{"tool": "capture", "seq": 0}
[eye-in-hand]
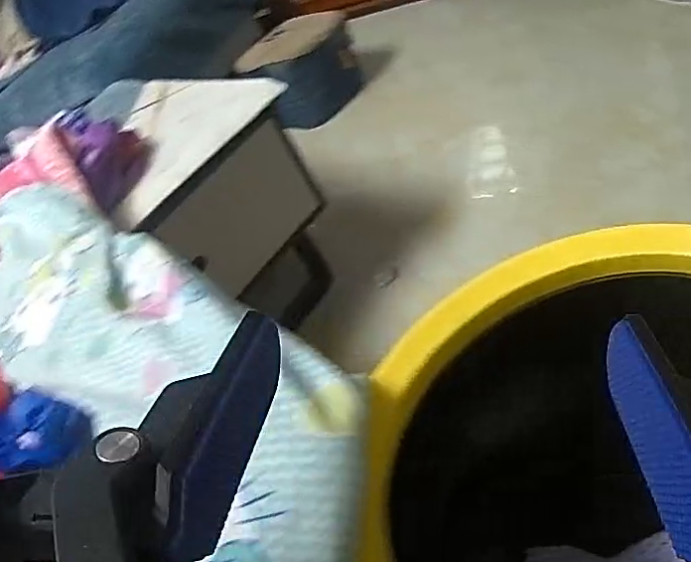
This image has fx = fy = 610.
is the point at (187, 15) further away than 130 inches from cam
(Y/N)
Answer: N.
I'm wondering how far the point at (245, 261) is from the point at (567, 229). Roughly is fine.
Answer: 23 inches.
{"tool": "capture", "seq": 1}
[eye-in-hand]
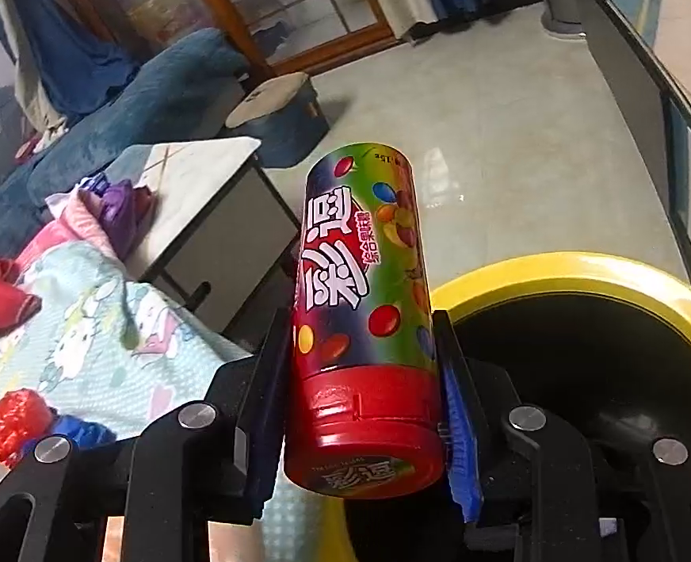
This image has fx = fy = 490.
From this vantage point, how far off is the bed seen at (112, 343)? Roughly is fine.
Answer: 15 inches.
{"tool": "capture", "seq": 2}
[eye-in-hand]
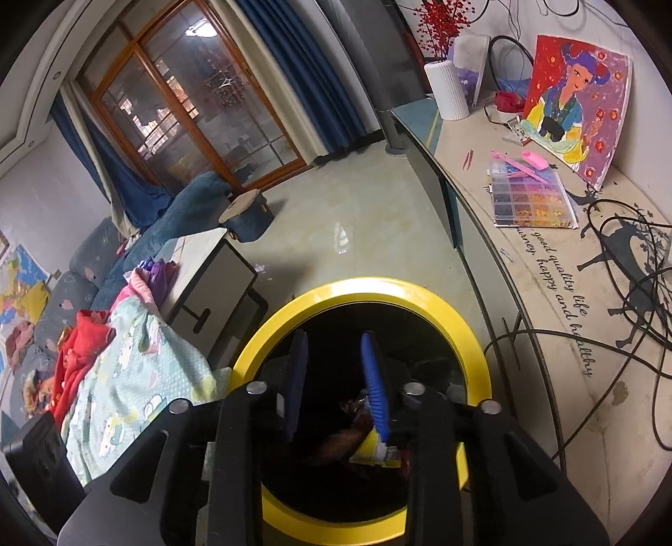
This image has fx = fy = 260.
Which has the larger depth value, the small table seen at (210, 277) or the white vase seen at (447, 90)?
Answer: The small table.
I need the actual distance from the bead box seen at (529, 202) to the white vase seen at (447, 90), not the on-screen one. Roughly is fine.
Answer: 21 inches.
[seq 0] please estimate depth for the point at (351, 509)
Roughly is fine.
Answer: 10 inches.
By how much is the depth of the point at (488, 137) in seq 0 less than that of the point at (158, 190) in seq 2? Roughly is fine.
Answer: 29 inches.
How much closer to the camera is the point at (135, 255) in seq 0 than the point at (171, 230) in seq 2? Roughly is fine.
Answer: 43 inches.
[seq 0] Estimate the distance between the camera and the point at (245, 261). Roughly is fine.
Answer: 41 inches.
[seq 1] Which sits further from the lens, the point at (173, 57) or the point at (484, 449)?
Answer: The point at (173, 57).
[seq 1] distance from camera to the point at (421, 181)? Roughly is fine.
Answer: 52 inches.
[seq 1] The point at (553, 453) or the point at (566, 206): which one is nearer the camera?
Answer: The point at (553, 453).
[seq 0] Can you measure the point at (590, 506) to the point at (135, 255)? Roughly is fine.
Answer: 15 inches.
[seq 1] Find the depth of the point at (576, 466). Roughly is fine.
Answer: 3 inches.
